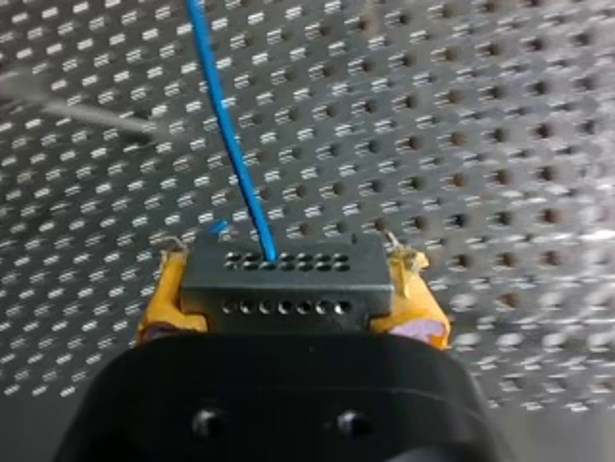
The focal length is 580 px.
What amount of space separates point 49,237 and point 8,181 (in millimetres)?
44

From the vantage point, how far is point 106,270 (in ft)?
1.142

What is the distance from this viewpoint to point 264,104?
317mm

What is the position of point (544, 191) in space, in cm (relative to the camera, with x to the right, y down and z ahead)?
(11.6, -1.9, 28.9)

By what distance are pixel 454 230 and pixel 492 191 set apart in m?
0.026

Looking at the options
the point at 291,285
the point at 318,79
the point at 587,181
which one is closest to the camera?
the point at 291,285

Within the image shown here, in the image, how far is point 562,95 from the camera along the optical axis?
0.928ft

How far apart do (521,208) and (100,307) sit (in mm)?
247

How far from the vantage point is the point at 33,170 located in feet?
1.164

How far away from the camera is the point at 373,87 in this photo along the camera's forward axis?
0.304 meters

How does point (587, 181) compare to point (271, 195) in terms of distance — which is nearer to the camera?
point (587, 181)

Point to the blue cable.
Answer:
[235, 153]

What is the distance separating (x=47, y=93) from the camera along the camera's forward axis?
0.347 metres

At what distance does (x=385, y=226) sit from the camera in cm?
30.7

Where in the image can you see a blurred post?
(81, 112)

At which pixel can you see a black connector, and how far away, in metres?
(283, 280), 0.118 metres

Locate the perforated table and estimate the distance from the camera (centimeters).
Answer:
(504, 145), 29.0 centimeters

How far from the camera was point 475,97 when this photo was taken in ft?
0.957

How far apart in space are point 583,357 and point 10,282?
335 mm

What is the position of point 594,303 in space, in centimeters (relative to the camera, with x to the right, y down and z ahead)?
(14.0, 3.5, 28.8)

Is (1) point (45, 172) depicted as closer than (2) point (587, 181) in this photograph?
No
